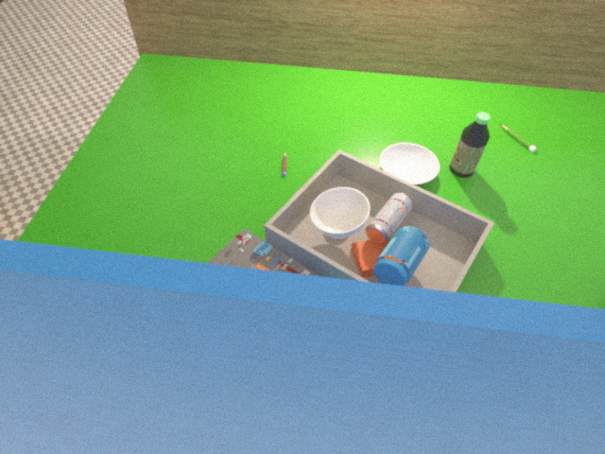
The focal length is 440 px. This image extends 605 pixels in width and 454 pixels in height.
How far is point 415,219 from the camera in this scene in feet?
3.433

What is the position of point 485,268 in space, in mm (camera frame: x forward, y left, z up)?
(967, -405, -91)

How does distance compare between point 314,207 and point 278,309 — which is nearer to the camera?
point 278,309

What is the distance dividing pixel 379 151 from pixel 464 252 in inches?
14.60

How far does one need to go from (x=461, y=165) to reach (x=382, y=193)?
0.222 m

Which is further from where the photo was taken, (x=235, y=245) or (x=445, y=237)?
(x=445, y=237)

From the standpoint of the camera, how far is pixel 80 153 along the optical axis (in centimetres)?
117.5

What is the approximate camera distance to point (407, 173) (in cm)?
114.3

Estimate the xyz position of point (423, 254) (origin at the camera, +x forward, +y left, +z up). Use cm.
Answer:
(88.7, -24.5, -5.7)

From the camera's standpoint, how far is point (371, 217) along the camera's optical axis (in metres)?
1.050

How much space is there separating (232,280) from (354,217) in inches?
29.55

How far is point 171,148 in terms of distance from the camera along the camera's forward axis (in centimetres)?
119.3

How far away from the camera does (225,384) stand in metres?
0.354

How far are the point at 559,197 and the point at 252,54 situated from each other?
1.009 m

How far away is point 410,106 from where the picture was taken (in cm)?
133.0

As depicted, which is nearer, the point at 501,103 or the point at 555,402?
the point at 555,402

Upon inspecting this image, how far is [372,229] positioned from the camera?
3.077 feet
